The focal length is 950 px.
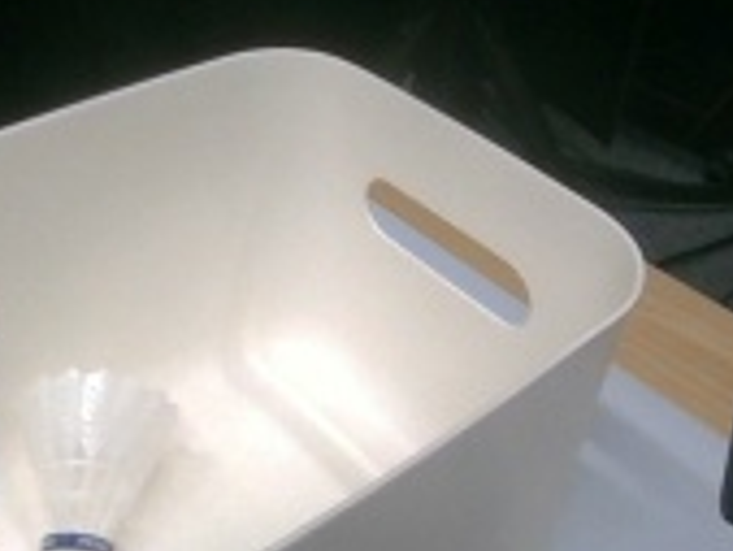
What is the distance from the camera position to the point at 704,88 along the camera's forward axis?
1.472 meters

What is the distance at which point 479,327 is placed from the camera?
0.343m

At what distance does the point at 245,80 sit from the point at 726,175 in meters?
1.444

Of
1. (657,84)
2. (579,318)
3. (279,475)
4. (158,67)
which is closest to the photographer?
(579,318)

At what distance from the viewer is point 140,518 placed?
1.174ft

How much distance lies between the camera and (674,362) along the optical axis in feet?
1.560

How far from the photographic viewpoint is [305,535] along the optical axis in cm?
19.3

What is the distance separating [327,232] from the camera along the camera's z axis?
1.252 ft

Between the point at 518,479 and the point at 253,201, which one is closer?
the point at 518,479

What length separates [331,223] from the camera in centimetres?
37.9

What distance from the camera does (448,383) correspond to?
0.362 meters

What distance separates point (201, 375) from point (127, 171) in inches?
4.37

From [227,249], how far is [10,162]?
10.9cm

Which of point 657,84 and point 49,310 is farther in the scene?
point 657,84

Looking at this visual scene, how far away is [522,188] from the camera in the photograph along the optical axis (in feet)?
0.993

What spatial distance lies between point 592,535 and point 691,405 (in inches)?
4.43

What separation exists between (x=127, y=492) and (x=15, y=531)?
4.8 cm

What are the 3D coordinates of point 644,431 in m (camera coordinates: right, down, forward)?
(0.116, 0.067, 0.413)

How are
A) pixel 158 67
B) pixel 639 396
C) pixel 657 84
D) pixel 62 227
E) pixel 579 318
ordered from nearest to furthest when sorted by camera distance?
1. pixel 579 318
2. pixel 62 227
3. pixel 639 396
4. pixel 158 67
5. pixel 657 84

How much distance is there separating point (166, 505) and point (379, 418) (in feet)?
0.306

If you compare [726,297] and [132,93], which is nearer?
[132,93]

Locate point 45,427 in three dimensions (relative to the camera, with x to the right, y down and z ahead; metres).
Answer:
(-0.125, 0.059, 0.353)

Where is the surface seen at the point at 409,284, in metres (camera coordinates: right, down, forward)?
(0.015, 0.004, 0.361)
